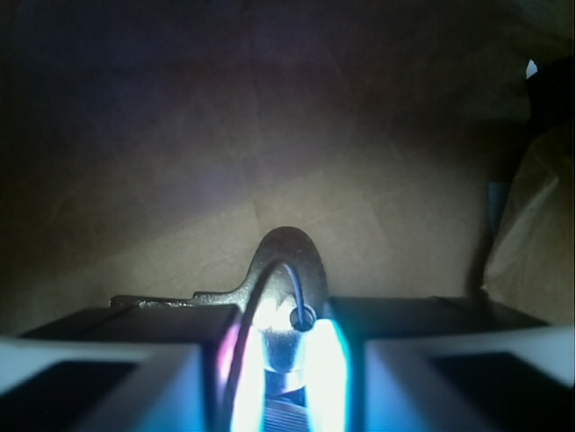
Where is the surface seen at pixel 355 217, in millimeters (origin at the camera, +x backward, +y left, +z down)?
(-78, -22, -1)

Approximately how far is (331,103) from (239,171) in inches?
1.12

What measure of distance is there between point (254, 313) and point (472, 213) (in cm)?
6.6

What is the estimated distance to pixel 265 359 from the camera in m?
0.070

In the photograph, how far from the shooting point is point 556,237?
7.7 cm

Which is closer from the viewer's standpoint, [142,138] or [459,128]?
[142,138]

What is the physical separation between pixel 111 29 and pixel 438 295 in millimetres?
92

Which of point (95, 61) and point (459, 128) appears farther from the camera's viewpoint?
point (459, 128)

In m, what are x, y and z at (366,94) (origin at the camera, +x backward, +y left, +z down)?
(-0.075, -0.024, -0.032)

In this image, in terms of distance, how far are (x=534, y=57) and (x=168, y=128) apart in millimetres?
101

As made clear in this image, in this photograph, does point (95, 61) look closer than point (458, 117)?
Yes

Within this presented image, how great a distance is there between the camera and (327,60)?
66mm

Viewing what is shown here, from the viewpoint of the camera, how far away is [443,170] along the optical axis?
0.082 meters

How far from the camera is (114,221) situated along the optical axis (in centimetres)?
6.8

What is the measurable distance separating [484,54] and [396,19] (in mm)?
31

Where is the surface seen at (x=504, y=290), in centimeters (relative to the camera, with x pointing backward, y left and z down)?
(-7.3, -6.0, 1.8)

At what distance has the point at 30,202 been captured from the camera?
60 millimetres

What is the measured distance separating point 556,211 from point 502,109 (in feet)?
0.110

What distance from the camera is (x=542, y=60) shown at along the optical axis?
0.243 feet

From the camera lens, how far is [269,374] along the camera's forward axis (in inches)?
2.72

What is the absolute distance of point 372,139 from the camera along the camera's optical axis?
0.263ft
